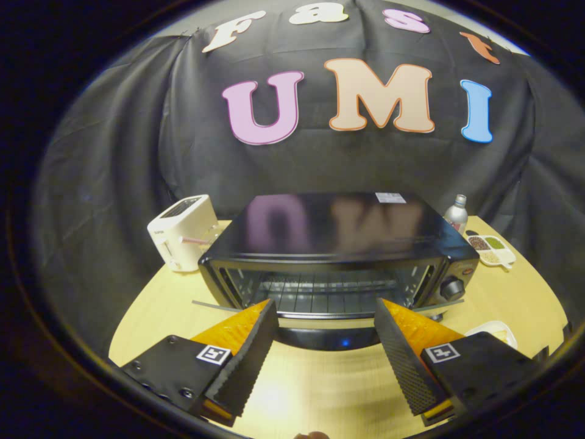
In this picture, how far from the camera is point column 256, row 240, in metres?
0.227 m.
I want to know how far point column 487, row 142 is from the camera. (Unit: metres)
0.404 m.
Find the distance between point column 311, row 159 and the camera. (Unit: metres)
0.618 m.
Which is closer to the camera if you compare point column 181, row 286 and point column 362, row 189?
Point column 181, row 286.
What depth does the camera see point column 457, row 214 at, in metres?
0.346 m.
